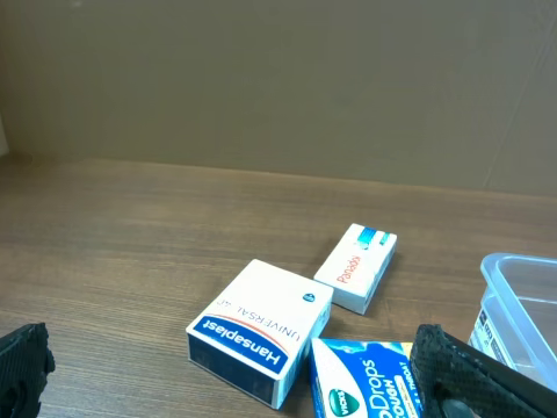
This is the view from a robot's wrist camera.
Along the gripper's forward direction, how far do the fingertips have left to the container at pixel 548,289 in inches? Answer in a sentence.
The container at pixel 548,289 is 5.6 inches ahead.
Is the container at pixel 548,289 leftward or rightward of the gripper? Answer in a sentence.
Pretty sure it's right.
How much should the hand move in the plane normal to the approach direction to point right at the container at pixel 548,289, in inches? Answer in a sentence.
Move the gripper 8.8 inches right and 3.7 inches down.
